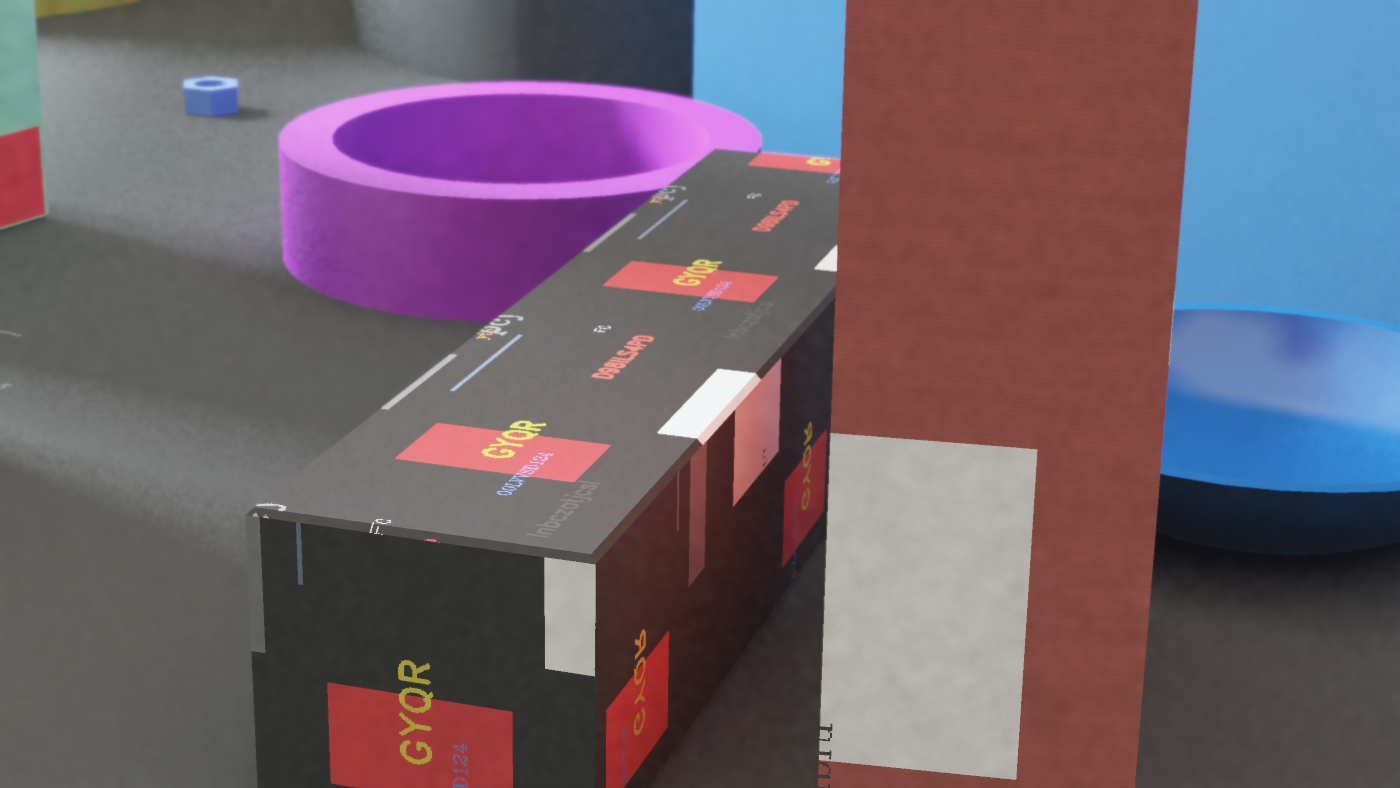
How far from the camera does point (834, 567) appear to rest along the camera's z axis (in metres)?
0.27

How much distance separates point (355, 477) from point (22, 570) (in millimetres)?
91

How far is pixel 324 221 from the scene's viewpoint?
1.629 ft

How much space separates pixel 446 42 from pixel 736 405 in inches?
14.30

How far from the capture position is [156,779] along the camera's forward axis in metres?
0.32

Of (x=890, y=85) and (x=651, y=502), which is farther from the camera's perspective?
(x=651, y=502)

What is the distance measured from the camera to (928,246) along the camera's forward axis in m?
0.26

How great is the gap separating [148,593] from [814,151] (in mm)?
223

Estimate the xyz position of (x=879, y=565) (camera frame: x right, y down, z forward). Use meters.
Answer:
(0.019, 0.018, 0.273)

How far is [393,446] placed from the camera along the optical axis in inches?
12.42

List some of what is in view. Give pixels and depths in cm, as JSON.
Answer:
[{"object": "bowl", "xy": [1281, 429], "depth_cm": 42.6}, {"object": "nut", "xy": [211, 96], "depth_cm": 63.4}]

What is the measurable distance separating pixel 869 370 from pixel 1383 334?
0.620 feet

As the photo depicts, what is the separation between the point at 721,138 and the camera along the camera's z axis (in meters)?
0.53

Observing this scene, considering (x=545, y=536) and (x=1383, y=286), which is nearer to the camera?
(x=545, y=536)

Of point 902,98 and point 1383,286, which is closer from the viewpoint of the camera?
point 902,98

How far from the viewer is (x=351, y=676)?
29.9cm

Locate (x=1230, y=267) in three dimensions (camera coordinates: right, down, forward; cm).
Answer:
(9.8, -2.3, 47.9)

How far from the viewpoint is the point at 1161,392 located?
0.26m
